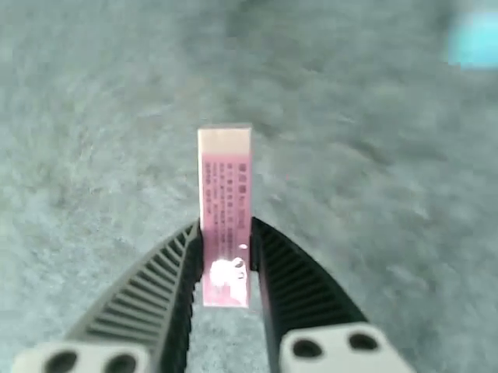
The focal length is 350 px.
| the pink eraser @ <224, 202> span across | 1.8 cm |
